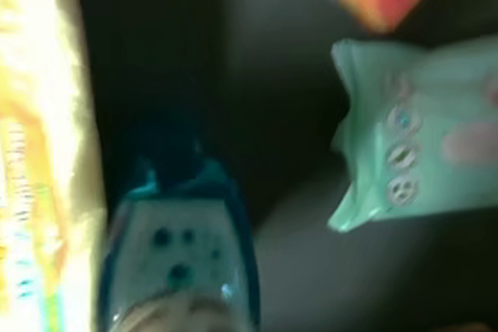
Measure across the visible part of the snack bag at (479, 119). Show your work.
Real span ~ 7.2 cm
Edge pixels: (470, 41), (490, 205)
Span in pixels = sqrt((490 - 470)**2 + (205 - 41)**2) = 165 px
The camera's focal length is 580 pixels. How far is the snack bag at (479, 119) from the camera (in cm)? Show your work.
Depth = focal length * real span / span in pixels = 580 * 7.2 / 165 = 25.3 cm
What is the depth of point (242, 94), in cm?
24.6
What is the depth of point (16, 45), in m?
0.141
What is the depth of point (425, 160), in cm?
24.1
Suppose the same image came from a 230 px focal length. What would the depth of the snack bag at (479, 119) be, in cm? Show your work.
Depth = focal length * real span / span in pixels = 230 * 7.2 / 165 = 10.0 cm
